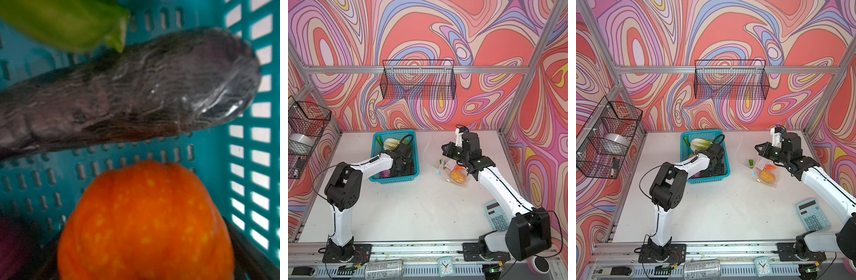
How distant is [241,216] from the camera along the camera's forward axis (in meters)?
0.09

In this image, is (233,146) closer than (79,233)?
No

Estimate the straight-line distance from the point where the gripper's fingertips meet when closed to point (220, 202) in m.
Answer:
0.05

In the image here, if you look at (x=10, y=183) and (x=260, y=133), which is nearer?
(x=260, y=133)

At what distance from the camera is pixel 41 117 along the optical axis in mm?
62

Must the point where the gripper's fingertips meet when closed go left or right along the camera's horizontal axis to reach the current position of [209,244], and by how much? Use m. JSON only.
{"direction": "right", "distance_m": 0.020}

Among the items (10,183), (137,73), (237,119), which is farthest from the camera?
(10,183)

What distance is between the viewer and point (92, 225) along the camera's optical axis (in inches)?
2.32

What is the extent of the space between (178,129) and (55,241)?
7.3cm

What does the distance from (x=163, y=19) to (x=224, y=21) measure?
3.3 centimetres

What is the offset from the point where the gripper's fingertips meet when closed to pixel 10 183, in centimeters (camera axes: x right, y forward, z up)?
(-8.5, 0.8, 2.4)

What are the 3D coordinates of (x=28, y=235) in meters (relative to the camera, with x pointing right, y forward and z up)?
(-0.069, 0.102, -0.056)

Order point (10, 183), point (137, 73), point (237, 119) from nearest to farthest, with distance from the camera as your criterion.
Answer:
point (137, 73) → point (237, 119) → point (10, 183)

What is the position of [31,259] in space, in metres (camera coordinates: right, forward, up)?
(-0.043, 0.065, -0.044)

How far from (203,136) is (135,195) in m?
0.06

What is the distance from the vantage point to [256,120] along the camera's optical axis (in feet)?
0.23

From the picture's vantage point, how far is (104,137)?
0.07 metres

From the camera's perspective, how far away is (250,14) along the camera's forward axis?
6.5 cm

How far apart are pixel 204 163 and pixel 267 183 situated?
0.122 feet

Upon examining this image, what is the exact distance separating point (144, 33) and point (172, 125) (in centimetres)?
5.9

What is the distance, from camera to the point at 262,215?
0.08m

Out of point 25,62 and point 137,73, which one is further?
point 25,62

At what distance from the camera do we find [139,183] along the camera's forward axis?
6.4 centimetres

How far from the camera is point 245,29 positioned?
6.8 centimetres

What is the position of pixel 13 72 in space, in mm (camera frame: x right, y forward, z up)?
(-70, 91, 36)

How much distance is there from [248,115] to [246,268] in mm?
63
